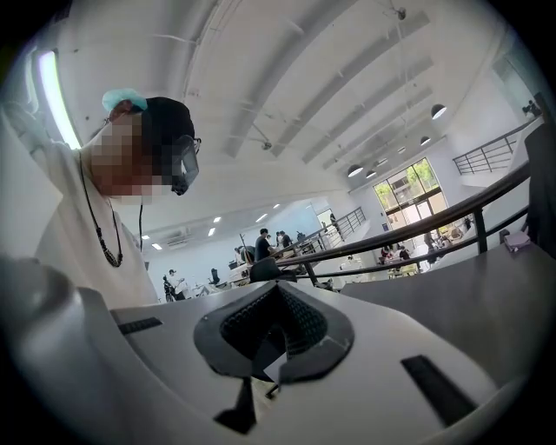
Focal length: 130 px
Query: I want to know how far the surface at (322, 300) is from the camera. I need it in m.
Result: Maybe 0.077 meters.
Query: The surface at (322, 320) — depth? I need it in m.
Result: Looks like 0.061 meters.
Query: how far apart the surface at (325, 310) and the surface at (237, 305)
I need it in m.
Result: Roughly 0.055 meters.
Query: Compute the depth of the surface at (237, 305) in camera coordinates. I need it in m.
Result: Roughly 0.074 meters.
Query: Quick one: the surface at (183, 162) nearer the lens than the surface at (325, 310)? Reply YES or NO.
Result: NO
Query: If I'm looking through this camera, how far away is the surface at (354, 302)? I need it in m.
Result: Maybe 0.070 meters.
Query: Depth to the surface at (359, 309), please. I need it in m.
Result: About 0.062 meters.
